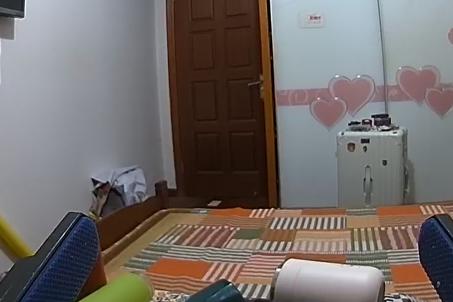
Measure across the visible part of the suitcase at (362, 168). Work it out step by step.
Real size ≈ 35.3 cm
Edges: (337, 169), (405, 167)
Size in pixels = √((405 − 337)² + (169 − 167)²) = 68 px
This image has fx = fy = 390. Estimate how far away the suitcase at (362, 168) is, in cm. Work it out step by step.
Distance from the camera = focal length × real size ÷ size in pixels = 390 × 35.3 ÷ 68 = 202.5 cm
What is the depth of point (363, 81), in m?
2.248
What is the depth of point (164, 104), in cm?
308.5
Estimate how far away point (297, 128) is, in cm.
234.2
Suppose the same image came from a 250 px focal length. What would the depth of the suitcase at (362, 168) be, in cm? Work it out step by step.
Distance from the camera = focal length × real size ÷ size in pixels = 250 × 35.3 ÷ 68 = 129.8 cm
